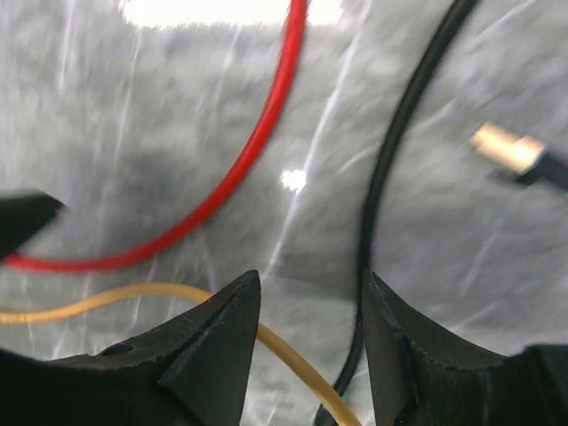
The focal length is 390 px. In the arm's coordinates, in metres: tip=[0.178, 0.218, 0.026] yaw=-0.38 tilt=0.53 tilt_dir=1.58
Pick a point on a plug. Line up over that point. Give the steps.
Plug: pixel (505, 150)
Spot straight below the gripper: (320, 263)
Offset right in the image ≈ 0.063 m
Offset up in the image ≈ 0.052 m
Image right, in the arm's axes = (cos(yaw), sin(yaw)) = (cos(-0.38), sin(-0.38)) = (0.929, -0.371)
Image up, in the arm's axes = (-sin(yaw), cos(yaw)) = (0.371, 0.929)
Move = offset right × image right + offset up × image up = 0.063 × (0.929, -0.371) + 0.052 × (0.371, 0.929) = (0.078, 0.025) m
New position = tip + move = (0.178, 0.218) + (0.078, 0.025) = (0.256, 0.243) m
Distance to move = √(0.078² + 0.025²) = 0.082 m
Lined up before the move (within 0.02 m)? 0.082 ≥ 0.02, so no
